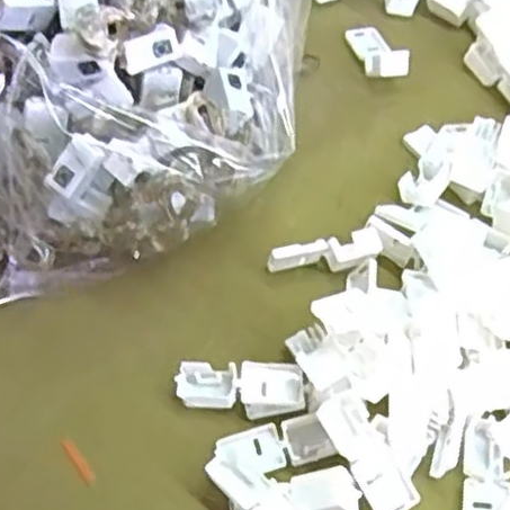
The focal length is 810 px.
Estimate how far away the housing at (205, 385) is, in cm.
36.4
